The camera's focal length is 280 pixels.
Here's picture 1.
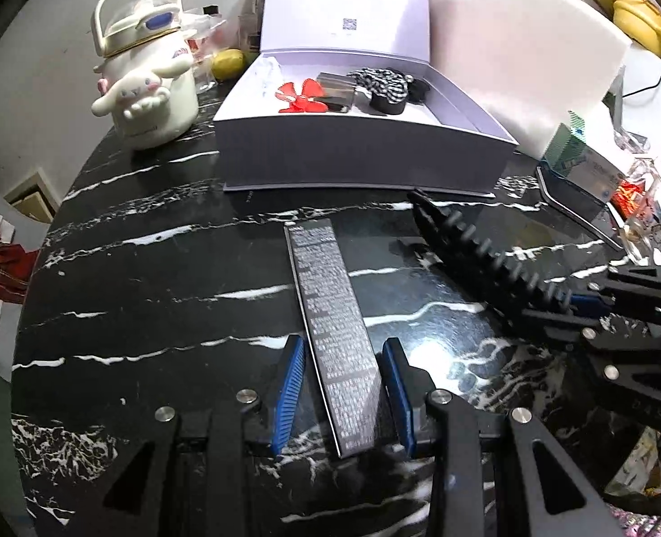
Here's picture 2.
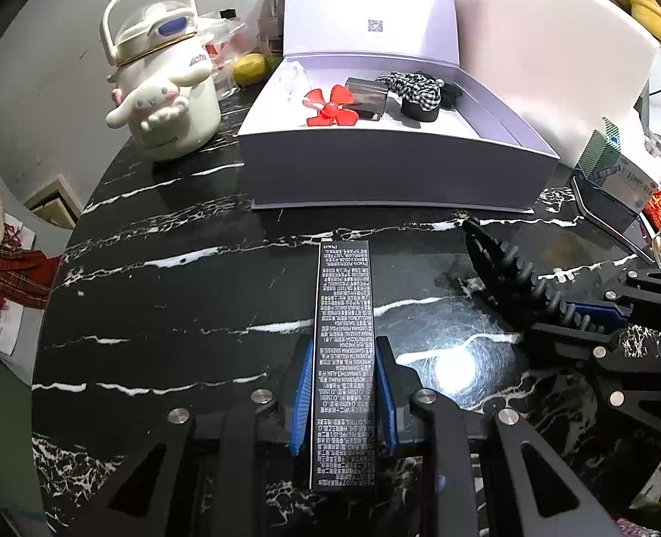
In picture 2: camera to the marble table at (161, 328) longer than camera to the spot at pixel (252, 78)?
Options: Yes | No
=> No
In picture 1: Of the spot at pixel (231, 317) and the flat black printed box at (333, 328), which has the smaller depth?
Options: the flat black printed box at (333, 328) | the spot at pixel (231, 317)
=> the flat black printed box at (333, 328)
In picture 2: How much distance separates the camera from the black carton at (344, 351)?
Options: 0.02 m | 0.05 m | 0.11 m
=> 0.11 m
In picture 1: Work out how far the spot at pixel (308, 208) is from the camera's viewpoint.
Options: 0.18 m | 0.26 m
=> 0.18 m
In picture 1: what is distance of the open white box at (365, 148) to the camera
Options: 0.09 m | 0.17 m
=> 0.17 m
